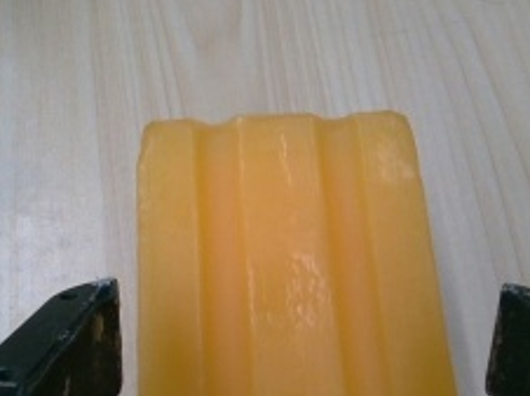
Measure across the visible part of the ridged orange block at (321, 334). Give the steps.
True span: about 6.9 cm
Edges: (140, 339), (445, 331)
Span in pixels = sqrt((445 - 140)^2 + (339 - 331)^2) = 305 px
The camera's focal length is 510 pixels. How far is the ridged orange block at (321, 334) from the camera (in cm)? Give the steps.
Depth = focal length * true span / span in pixels = 510 * 6.9 / 305 = 11.5 cm
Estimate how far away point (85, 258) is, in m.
0.209
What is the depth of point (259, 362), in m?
0.113
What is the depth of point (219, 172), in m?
0.125
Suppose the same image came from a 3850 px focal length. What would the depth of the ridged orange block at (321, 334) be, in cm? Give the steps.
Depth = focal length * true span / span in pixels = 3850 * 6.9 / 305 = 87.1 cm
